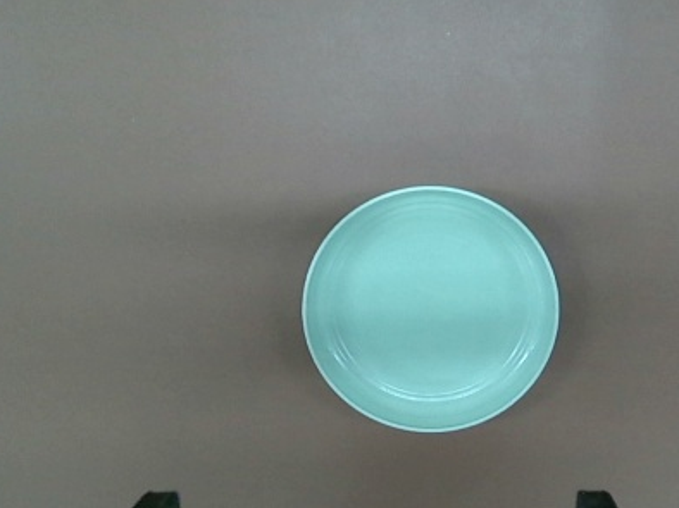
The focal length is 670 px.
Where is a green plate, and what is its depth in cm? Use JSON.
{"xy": [429, 297], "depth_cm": 53.4}
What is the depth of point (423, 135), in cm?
51.2
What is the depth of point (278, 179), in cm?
52.0
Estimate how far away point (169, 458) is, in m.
0.571
